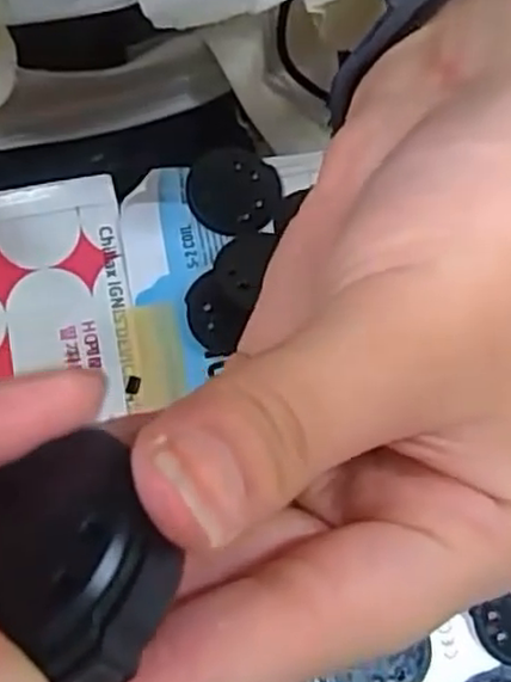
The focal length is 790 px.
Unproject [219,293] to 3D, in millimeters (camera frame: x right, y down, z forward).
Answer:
(-12, -15, 253)

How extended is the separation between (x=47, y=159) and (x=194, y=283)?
0.108 m

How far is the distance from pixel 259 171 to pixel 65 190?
6.5 centimetres

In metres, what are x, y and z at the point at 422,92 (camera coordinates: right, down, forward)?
(0.028, -0.041, 0.135)

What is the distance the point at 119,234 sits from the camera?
0.262 m

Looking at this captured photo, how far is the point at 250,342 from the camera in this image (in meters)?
0.147

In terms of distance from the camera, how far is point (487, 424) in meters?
0.106

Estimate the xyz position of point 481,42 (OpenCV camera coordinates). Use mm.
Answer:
(37, -49, 135)

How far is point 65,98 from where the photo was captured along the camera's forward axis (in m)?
0.298

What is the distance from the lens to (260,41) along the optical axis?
30.0 centimetres

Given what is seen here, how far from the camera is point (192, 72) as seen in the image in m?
0.304

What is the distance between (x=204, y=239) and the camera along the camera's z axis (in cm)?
26.3

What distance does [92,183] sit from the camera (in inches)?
10.38

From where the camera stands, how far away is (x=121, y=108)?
0.311 metres

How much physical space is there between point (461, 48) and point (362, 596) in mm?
94
